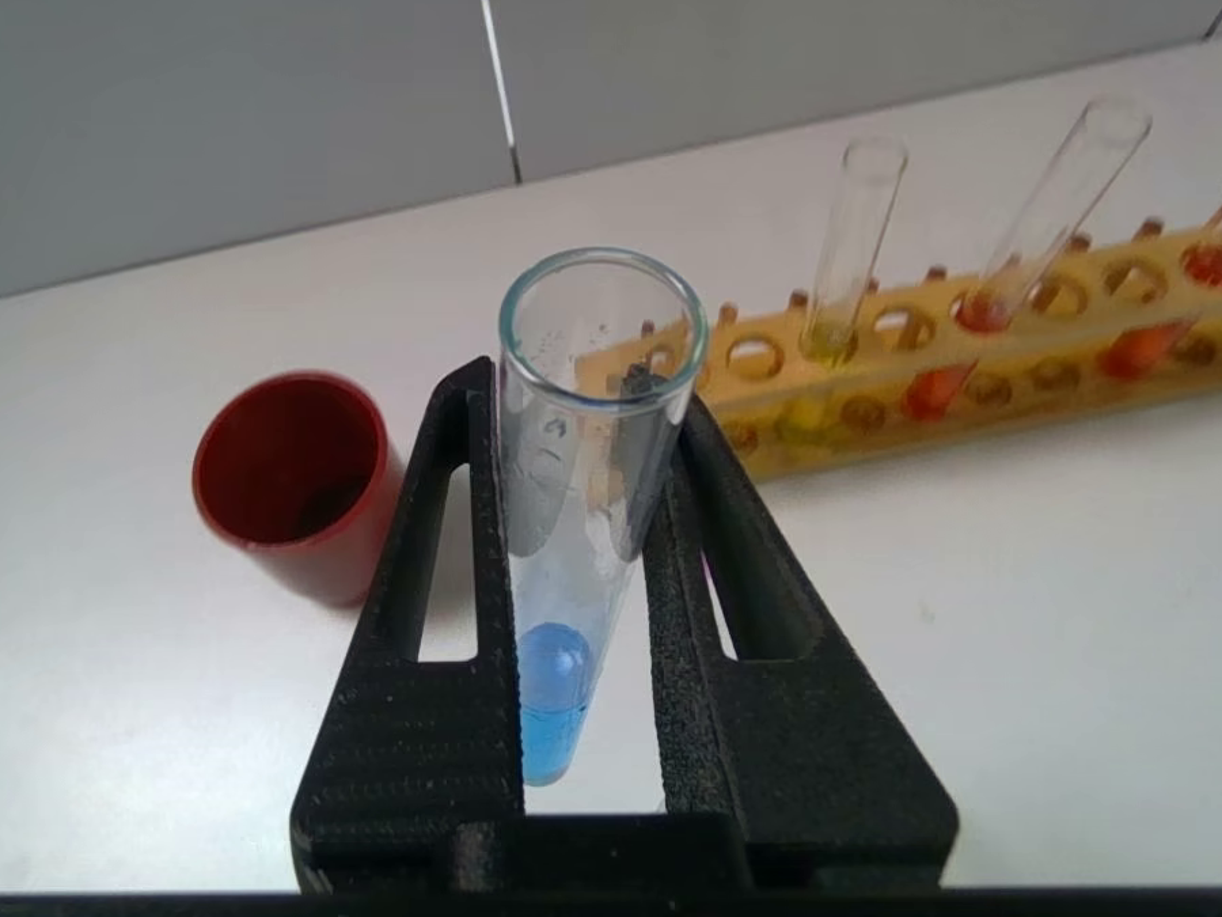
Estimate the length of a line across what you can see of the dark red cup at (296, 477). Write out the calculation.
Actual span ~ 8.5 cm
Endpoints: (265, 569), (332, 373)
Apparent span = sqrt((332 - 265)**2 + (569 - 373)**2) = 207 px
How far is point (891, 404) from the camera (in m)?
0.407
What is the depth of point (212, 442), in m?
0.366
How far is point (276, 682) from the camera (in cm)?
40.4
